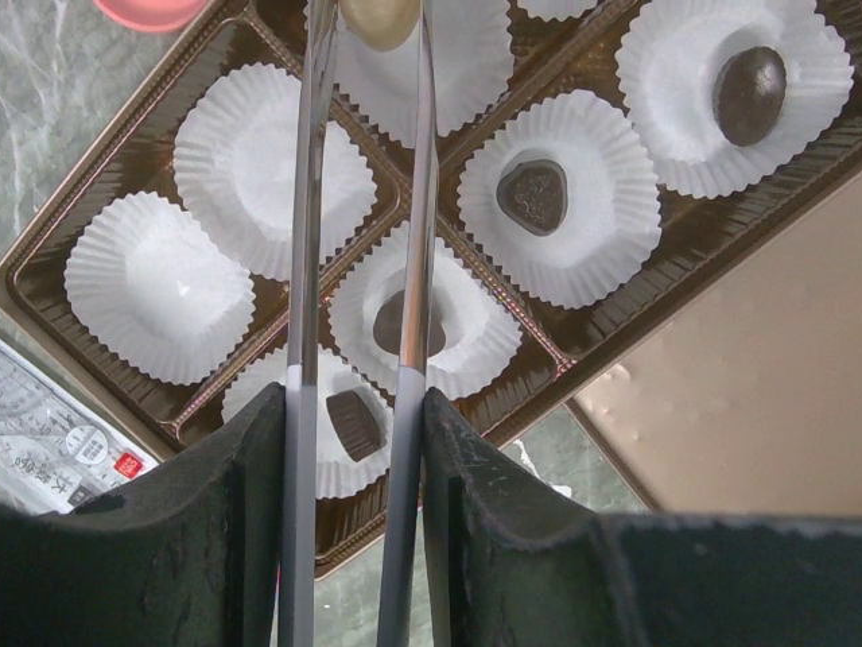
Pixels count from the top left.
The lateral move that lines the hand up with the brown box at [28, 290] is 151 mm left.
